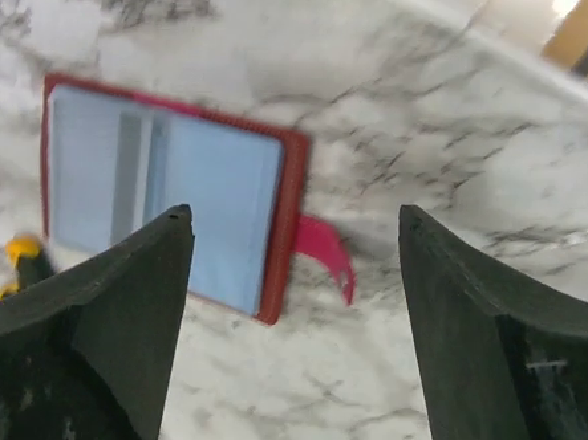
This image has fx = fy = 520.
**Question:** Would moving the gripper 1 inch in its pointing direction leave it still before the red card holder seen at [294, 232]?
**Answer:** Yes.

